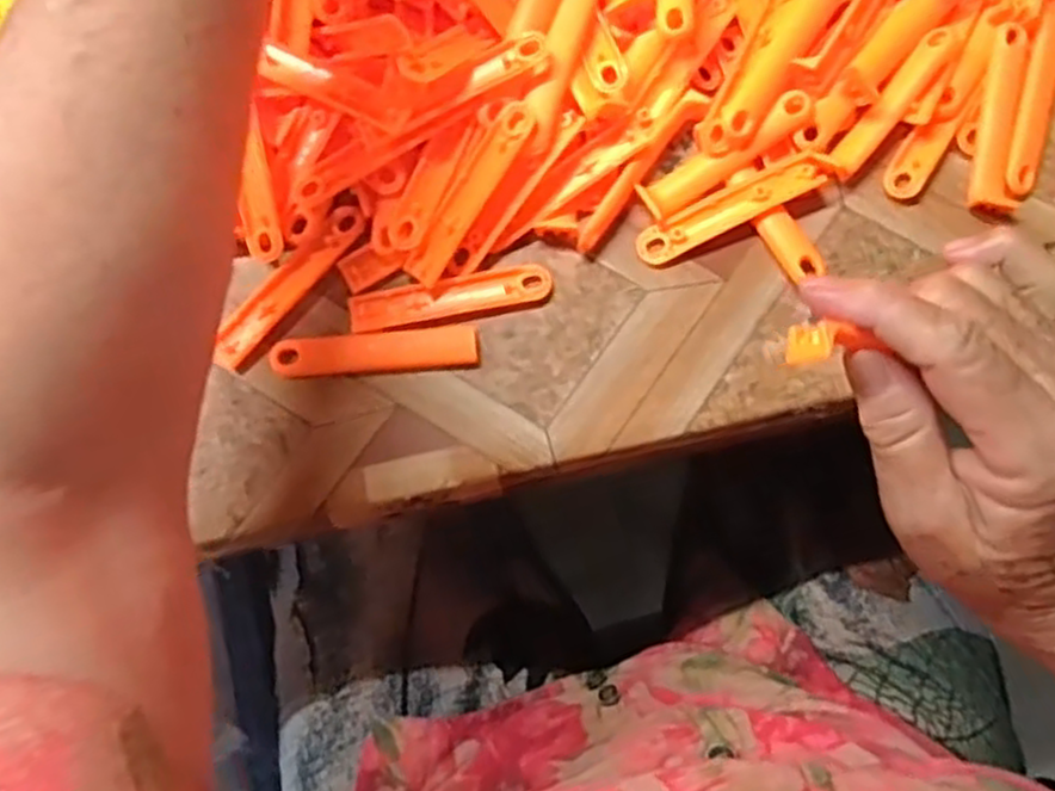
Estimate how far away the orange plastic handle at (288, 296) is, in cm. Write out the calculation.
Edge pixels: (363, 216), (217, 365)
Real size ~ 8.0 cm
Apparent size = sqrt((363 - 217)**2 + (365 - 216)**2) = 209 px
Focal length ~ 890 px
Depth = focal length * real size / apparent size = 890 * 8.0 / 209 = 34.1 cm
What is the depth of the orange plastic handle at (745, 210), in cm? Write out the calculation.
Edge pixels: (638, 256), (822, 157)
Real size ~ 8.1 cm
Apparent size = sqrt((822 - 638)**2 + (256 - 157)**2) = 209 px
Depth = focal length * real size / apparent size = 890 * 8.1 / 209 = 34.5 cm
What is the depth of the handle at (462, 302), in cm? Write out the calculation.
Edge pixels: (349, 321), (552, 282)
Real size ~ 7.9 cm
Apparent size = sqrt((552 - 349)**2 + (321 - 282)**2) = 207 px
Depth = focal length * real size / apparent size = 890 * 7.9 / 207 = 34.0 cm
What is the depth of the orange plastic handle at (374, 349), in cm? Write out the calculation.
Edge pixels: (267, 361), (480, 346)
Real size ~ 8.0 cm
Apparent size = sqrt((480 - 267)**2 + (361 - 346)**2) = 214 px
Depth = focal length * real size / apparent size = 890 * 8.0 / 214 = 33.3 cm
